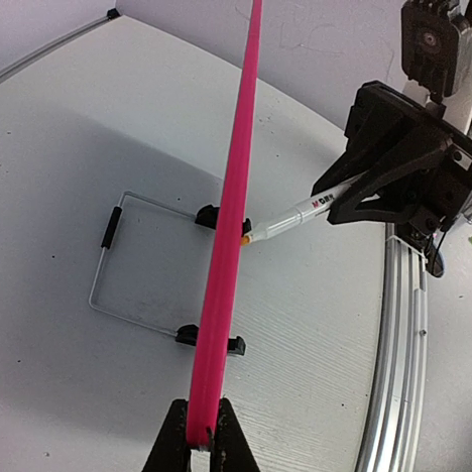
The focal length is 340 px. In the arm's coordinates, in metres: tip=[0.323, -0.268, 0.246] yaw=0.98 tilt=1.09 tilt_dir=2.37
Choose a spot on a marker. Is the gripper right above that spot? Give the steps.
Marker: pixel (306, 211)
Going straight down, the gripper lands at: (123, 432)
Gap right in the picture: about 0.054 m
Gap up in the picture: about 0.093 m
Picture right, in the arm's axes = (cos(yaw), sin(yaw)) = (cos(0.98), sin(0.98)) = (0.557, 0.830)
Picture up, in the arm's axes = (-sin(yaw), cos(yaw)) = (-0.830, 0.557)
Move = gap right * picture right + gap up * picture up = 0.054 * (0.557, 0.830) + 0.093 * (-0.830, 0.557) = (-0.047, 0.097) m
New position = tip + move = (0.323, -0.268) + (-0.047, 0.097) = (0.276, -0.171) m
Length of the move = sqrt((-0.047)^2 + 0.097^2) = 0.108 m
Lined up (within 0.02 m)? 0.108 >= 0.02, so no
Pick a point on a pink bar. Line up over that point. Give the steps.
Pink bar: pixel (225, 261)
Going straight down, the gripper lands at: (123, 432)
Gap right in the picture: about -0.008 m, ignoring height (the point only appears right of the landing spot because of the viewpoint)
Gap up in the picture: about 0.028 m
Picture right, in the arm's axes = (cos(yaw), sin(yaw)) = (cos(0.98), sin(0.98)) = (0.557, 0.830)
Picture up, in the arm's axes = (-sin(yaw), cos(yaw)) = (-0.830, 0.557)
Move = gap right * picture right + gap up * picture up = -0.008 * (0.557, 0.830) + 0.028 * (-0.830, 0.557) = (-0.028, 0.009) m
New position = tip + move = (0.323, -0.268) + (-0.028, 0.009) = (0.295, -0.259) m
Length of the move = sqrt((-0.028)^2 + 0.009^2) = 0.029 m
Already lined up (within 0.02 m)? 0.029 >= 0.02, so no
